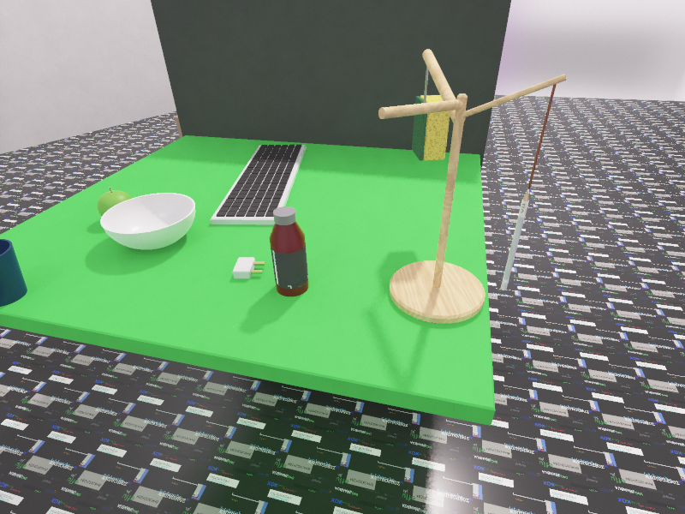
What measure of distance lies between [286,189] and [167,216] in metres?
0.24

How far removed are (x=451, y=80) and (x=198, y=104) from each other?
0.72 m

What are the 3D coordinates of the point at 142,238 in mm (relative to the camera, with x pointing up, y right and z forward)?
(30, -320, 654)

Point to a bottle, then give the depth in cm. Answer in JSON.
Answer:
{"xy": [288, 254], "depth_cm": 55.4}

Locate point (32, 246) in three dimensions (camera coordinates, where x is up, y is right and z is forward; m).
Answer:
(0.019, -0.554, 0.729)

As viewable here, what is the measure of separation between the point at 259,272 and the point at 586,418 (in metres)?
1.06

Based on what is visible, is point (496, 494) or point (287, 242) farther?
point (496, 494)

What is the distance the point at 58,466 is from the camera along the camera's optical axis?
106.2 centimetres

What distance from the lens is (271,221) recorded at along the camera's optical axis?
2.525 ft

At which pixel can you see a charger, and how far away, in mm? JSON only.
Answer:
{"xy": [247, 267], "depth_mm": 632}

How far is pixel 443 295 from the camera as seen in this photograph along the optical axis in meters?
0.57

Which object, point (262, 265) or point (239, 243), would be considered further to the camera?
point (239, 243)

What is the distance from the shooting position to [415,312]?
0.54 meters

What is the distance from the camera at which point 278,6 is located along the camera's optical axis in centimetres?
100.4

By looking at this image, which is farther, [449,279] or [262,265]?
[262,265]

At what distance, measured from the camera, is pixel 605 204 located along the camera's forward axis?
2.24m

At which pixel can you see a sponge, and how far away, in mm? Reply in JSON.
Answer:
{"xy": [430, 132], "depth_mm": 610}

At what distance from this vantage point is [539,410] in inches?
46.14

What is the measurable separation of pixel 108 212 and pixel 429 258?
22.01 inches

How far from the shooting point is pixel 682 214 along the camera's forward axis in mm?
2129

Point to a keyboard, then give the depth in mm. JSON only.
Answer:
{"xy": [261, 187], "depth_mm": 884}
